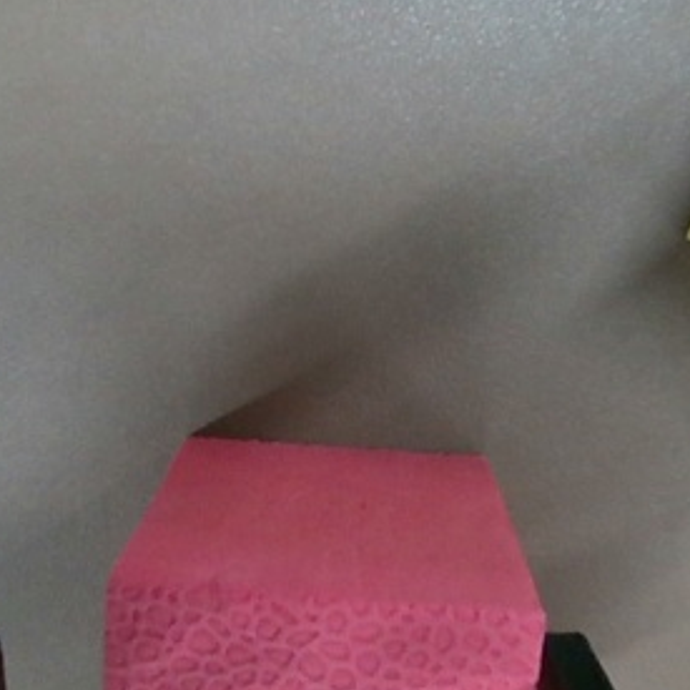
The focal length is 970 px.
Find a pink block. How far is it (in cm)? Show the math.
Location: (324, 626)
Endpoints: (105, 670), (534, 678)
Span in the image = √((534 - 105)² + (678 - 670)²) = 429 px
Real span ≈ 6.0 cm
Depth = focal length · real span / span in the image = 970 · 6.0 / 429 = 13.6 cm
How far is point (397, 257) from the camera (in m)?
0.182
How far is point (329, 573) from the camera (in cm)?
14.1
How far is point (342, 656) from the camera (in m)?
0.135
